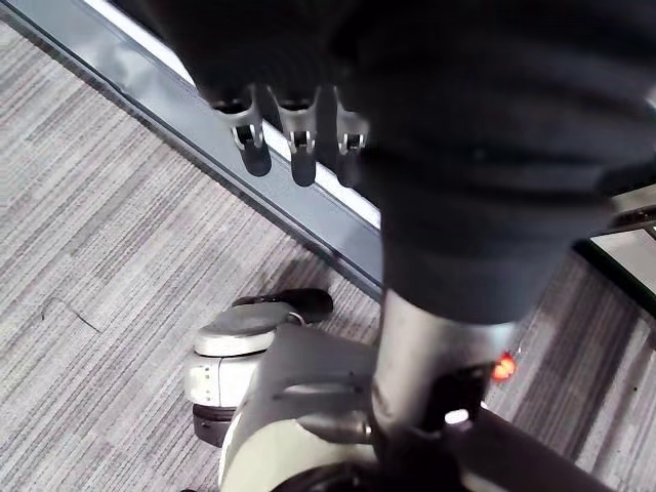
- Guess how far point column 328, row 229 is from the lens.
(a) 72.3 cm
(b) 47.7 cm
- b
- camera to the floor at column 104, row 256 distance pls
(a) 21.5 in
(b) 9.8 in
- a
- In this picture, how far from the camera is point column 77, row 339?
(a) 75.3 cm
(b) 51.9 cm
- b
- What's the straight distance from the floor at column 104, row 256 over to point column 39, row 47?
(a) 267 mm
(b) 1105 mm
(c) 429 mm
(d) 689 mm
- c
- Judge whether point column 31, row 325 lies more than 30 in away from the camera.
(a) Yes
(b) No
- b
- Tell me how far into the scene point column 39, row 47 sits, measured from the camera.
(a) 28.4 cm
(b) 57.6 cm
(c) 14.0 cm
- b
